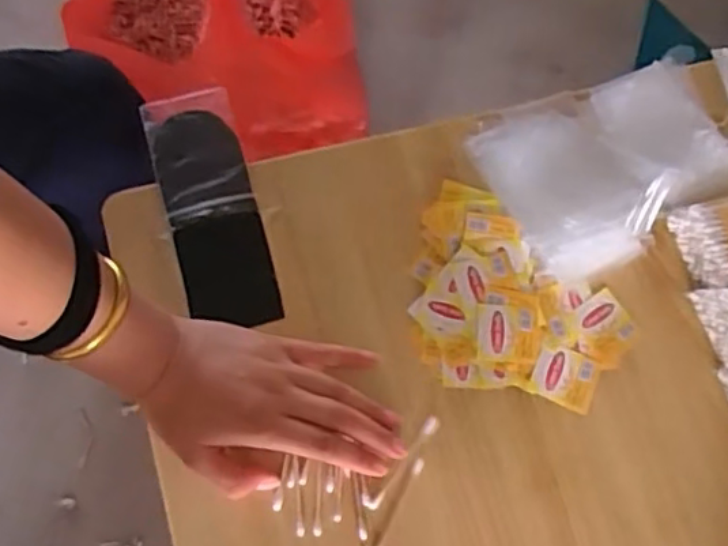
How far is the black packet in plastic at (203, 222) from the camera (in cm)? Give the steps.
Opposite edges: (184, 95), (242, 326)
True span ≈ 16.8 cm
Apparent span = sqrt((242 - 184)^2 + (326 - 95)^2) = 238 px
Focal length ≈ 780 px
Depth = focal length * true span / apparent span = 780 * 16.8 / 238 = 55.1 cm
